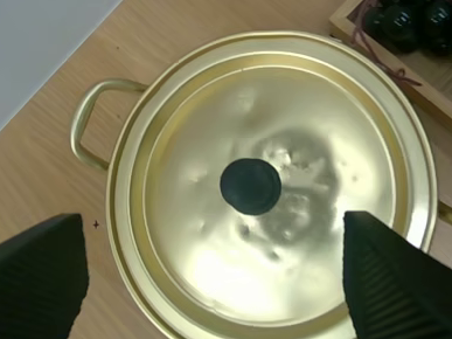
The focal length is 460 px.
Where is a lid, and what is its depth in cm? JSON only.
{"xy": [270, 133], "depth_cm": 23.6}
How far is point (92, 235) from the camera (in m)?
0.324
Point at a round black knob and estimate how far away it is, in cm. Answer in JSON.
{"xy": [249, 180], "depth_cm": 20.5}
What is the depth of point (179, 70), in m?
0.255
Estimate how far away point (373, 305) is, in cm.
9.2
